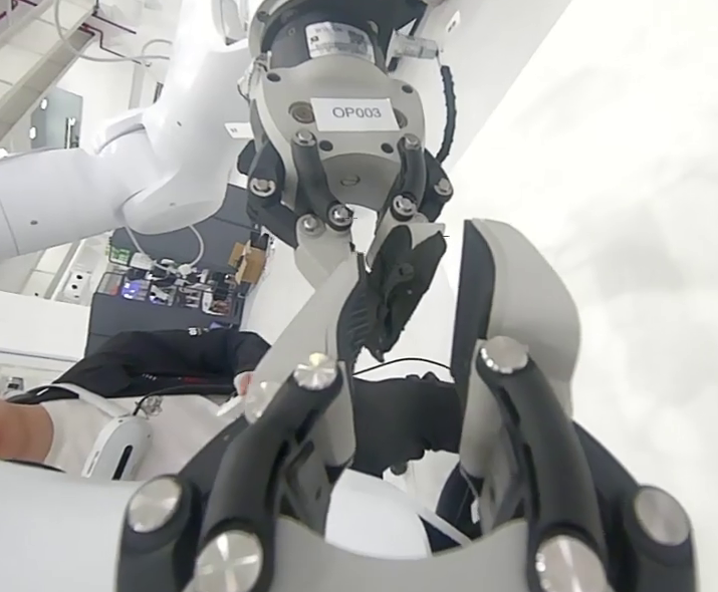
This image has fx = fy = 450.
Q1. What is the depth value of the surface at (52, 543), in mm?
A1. 301 mm

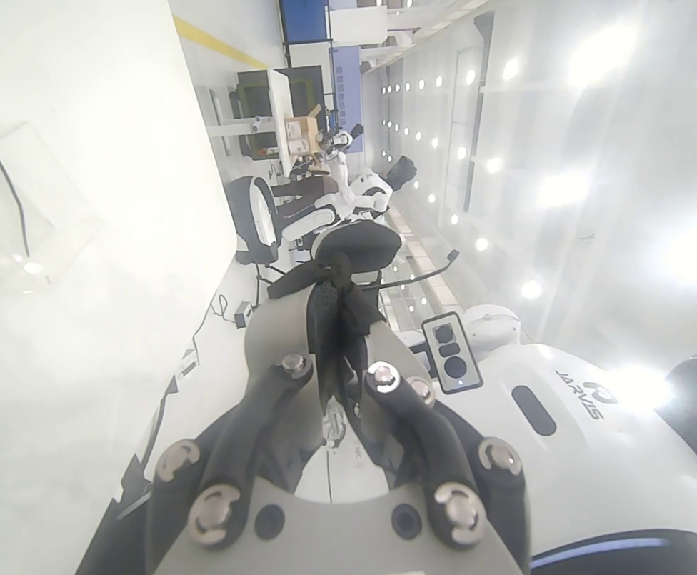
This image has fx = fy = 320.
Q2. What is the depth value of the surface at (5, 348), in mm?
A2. 240 mm

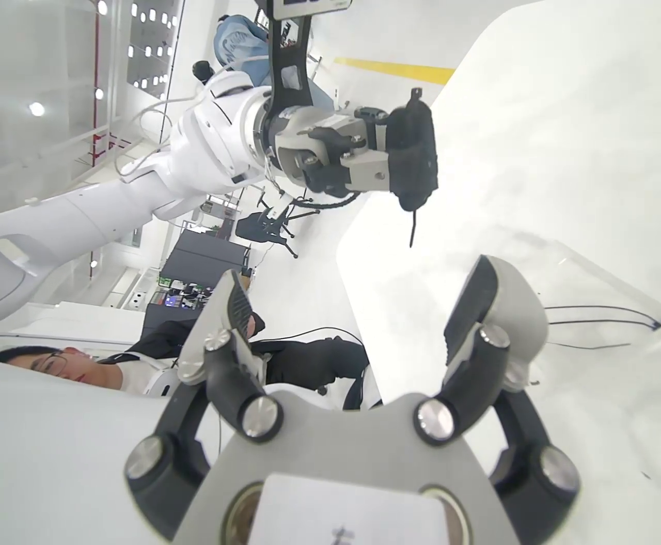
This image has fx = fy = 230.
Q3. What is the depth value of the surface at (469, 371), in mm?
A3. 62 mm

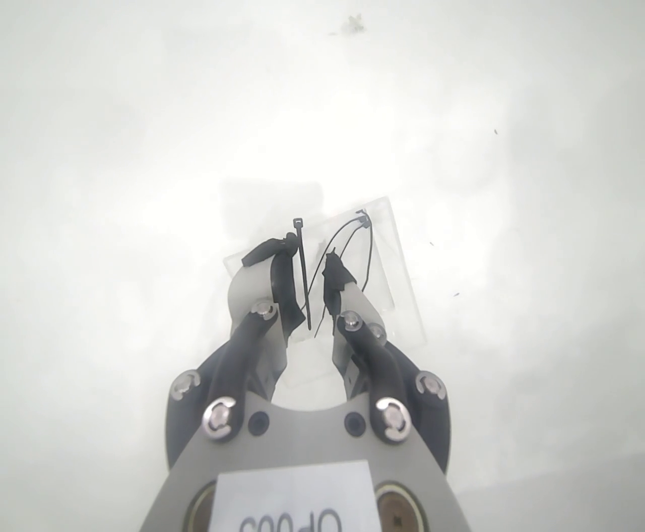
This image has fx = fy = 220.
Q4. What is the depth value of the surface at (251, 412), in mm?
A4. 62 mm

